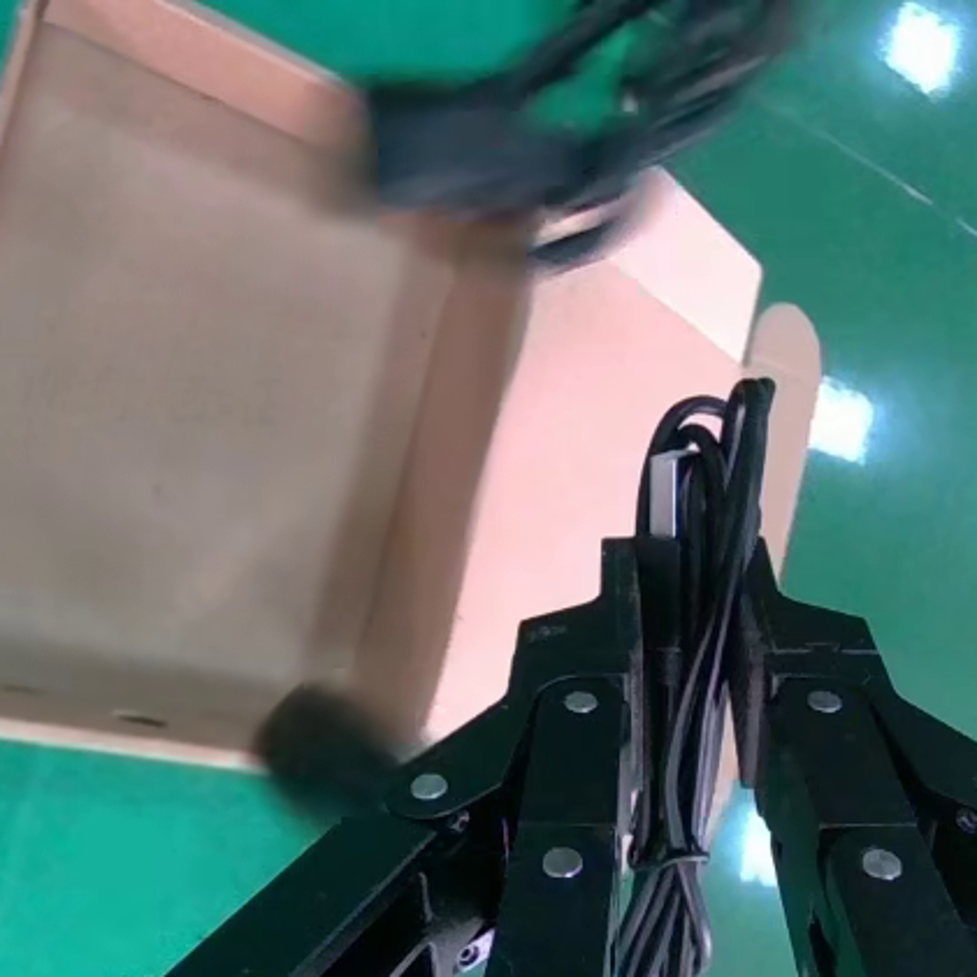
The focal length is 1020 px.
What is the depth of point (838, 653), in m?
0.12
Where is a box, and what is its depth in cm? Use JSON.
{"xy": [170, 395], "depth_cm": 35.8}
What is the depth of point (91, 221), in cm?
33.9
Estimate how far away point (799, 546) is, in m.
0.55
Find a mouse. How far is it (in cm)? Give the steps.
Location: (319, 739)
Endpoints: (289, 797), (365, 715)
Apparent size = sqrt((365 - 289)^2 + (797 - 715)^2) = 112 px
Physical size ≈ 4.2 cm
Distance = focal length * physical size / apparent size = 1020 * 4.2 / 112 = 38.2 cm
